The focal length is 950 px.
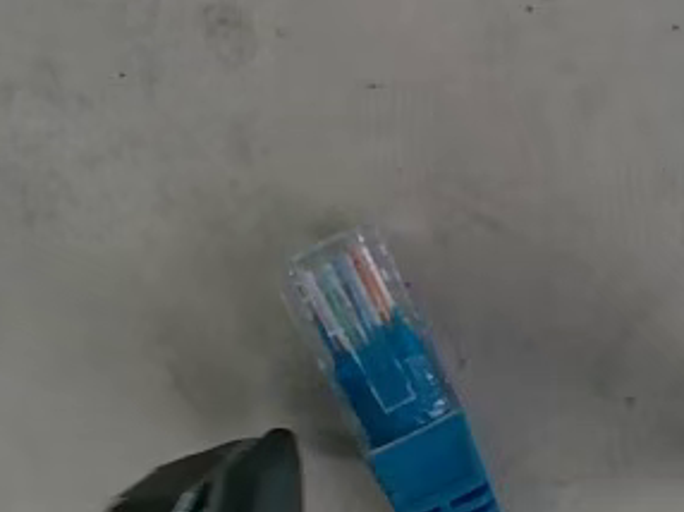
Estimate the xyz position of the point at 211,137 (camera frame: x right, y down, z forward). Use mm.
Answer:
(-13, -12, 97)

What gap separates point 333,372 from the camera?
0.319 feet

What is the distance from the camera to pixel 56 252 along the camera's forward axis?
101mm

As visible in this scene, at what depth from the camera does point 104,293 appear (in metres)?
0.100

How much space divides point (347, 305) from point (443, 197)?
15mm

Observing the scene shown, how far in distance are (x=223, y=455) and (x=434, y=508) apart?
0.027m

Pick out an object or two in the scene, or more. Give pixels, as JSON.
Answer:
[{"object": "blue cable", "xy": [441, 479]}]

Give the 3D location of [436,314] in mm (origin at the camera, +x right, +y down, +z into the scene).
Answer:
(10, 6, 99)

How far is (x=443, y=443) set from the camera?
97mm

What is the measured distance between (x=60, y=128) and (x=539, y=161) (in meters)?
0.048

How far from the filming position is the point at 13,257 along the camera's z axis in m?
0.101

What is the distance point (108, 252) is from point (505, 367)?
0.141 feet

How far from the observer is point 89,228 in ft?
0.325

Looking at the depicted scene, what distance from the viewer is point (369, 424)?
9.7cm

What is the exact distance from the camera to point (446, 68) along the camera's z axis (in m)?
0.094
